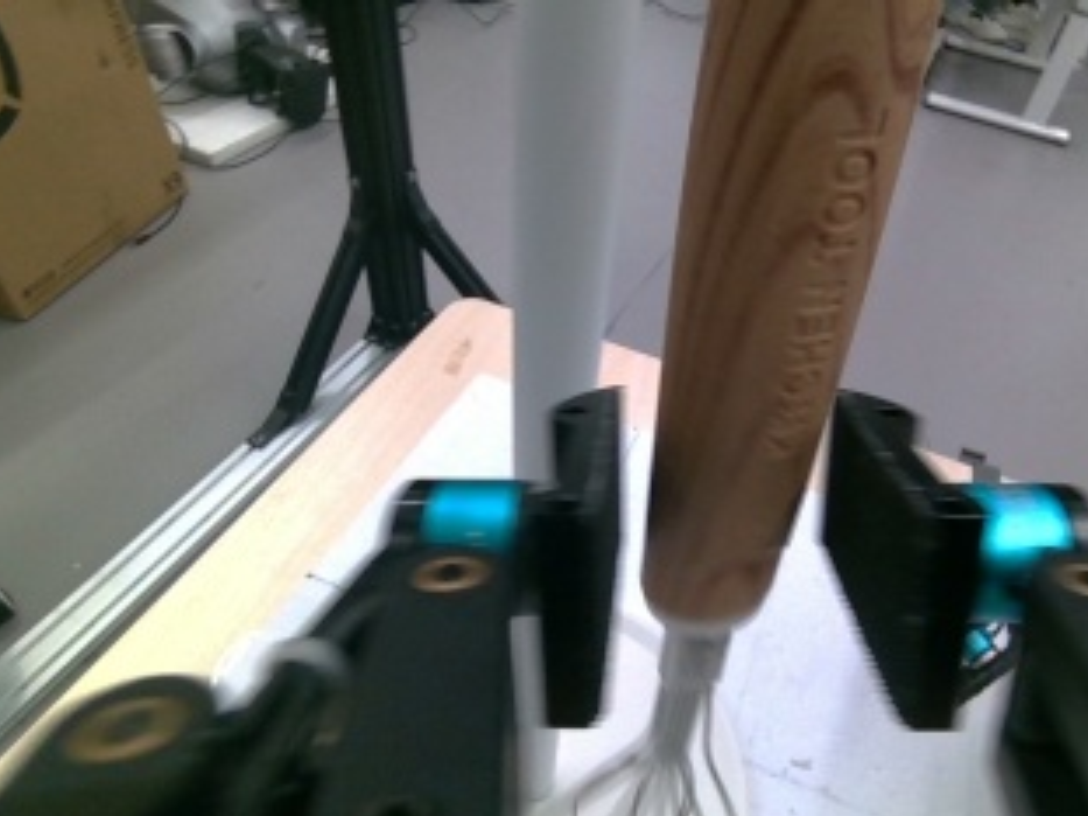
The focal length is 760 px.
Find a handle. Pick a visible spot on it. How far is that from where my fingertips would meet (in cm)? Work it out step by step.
Where the fingertips would meet: at (719, 470), depth ≈ 11.4 cm
Handle: at (809, 61), depth ≈ 7.0 cm
Ahead = object depth - fingertip depth = 7.0 - 11.4 = -4.4 cm
Right of the fingertips ≈ 0.5 cm
Down from the fingertips ≈ -4.1 cm
Distance = sqrt(ahead^2 + right^2 + down^2) = sqrt((-4.4)^2 + 0.5^2 + (-4.1)^2) = 6.0 cm
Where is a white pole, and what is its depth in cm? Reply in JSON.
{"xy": [575, 68], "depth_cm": 11.6}
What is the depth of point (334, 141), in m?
1.966
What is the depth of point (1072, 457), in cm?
145.4
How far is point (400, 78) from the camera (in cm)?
114.9
